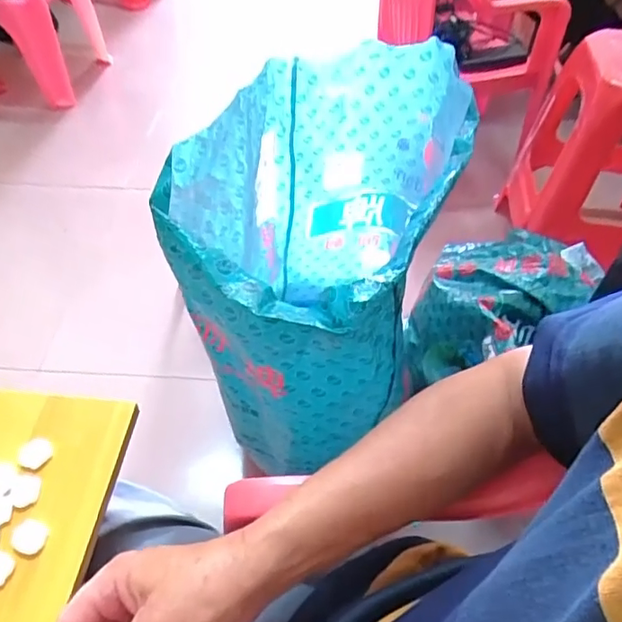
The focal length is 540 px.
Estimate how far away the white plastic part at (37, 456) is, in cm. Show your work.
Edge pixels: (17, 454), (53, 454)
Actual size ~ 2.8 cm
Size in pixels = 53 - 17 = 36 px
Distance = focal length * actual size / size in pixels = 540 * 2.8 / 36 = 42.0 cm
